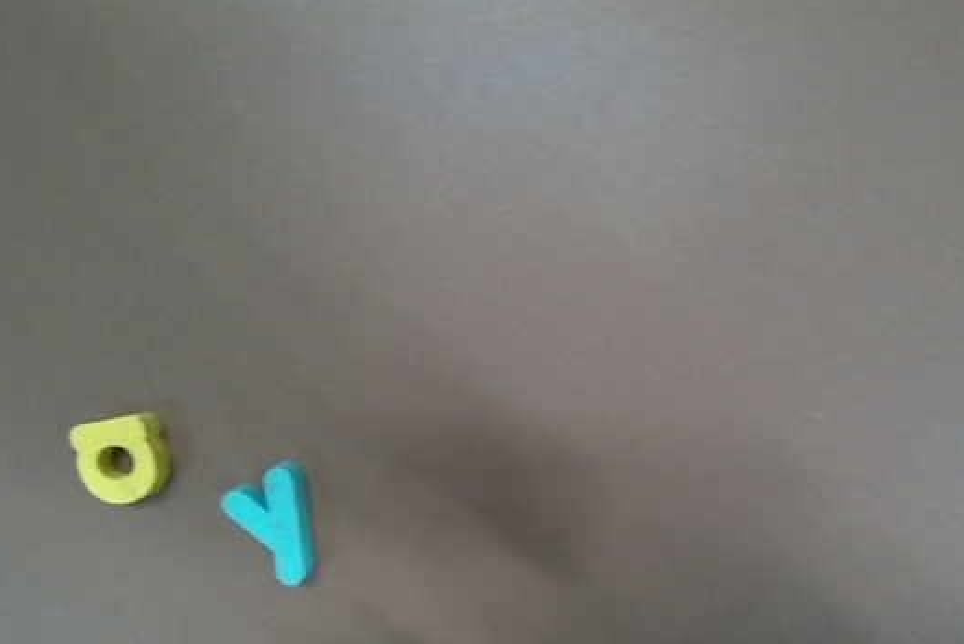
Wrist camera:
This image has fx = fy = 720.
**Question:** Is the breadth of the yellow round-bowled letter smaller than 0.5 inches? Yes or no?
**Answer:** No.

